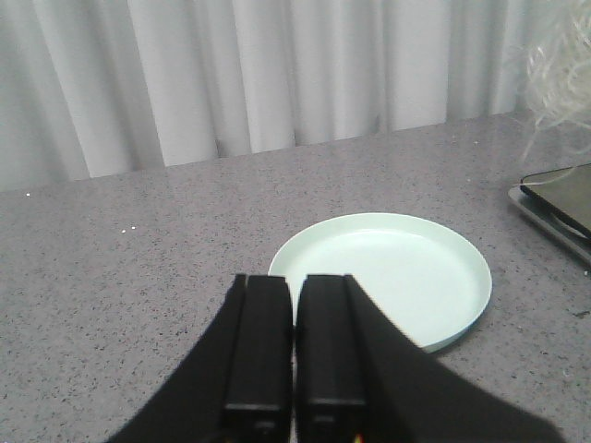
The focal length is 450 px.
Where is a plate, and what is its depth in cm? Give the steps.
Pixel: (423, 274)
Edges: (280, 249), (488, 300)
Size in pixels = √((488 − 280)² + (300 − 249)²) = 214 px
True size ≈ 18.5 cm
Depth = focal length × true size / size in pixels = 450 × 18.5 / 214 = 38.9 cm
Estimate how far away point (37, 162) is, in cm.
71.4
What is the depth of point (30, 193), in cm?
66.8
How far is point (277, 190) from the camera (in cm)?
59.1
